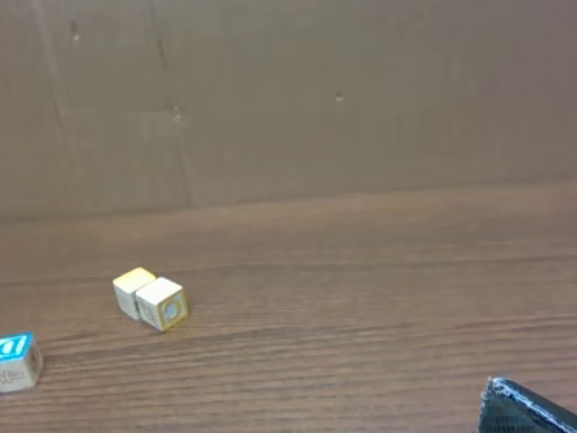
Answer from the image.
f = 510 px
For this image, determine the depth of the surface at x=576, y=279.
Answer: 43.9 centimetres
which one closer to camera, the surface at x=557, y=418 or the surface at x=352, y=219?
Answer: the surface at x=557, y=418
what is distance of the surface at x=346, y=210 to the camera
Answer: 60.1 centimetres
